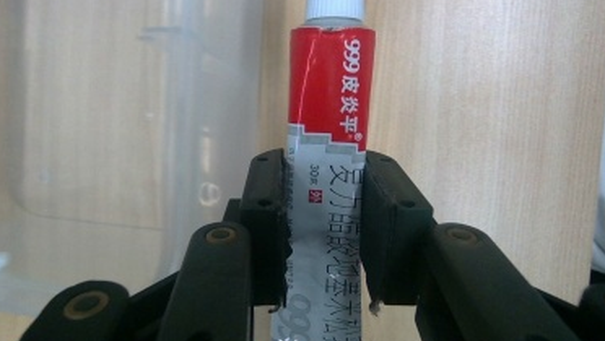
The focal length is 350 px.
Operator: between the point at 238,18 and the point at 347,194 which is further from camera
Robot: The point at 238,18.
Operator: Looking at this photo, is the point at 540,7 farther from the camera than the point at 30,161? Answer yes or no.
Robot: No.
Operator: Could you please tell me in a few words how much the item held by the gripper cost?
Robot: Can't tell from the photo.
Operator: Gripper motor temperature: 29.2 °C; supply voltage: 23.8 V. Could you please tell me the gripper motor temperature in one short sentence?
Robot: The gripper motor temperature is 29.2 °C.
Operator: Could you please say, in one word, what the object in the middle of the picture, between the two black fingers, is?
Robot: Tube
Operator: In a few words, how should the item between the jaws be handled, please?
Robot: Grip gently; avoid squeezing it.
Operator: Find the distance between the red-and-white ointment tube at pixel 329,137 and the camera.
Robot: Roughly 0.09 metres.
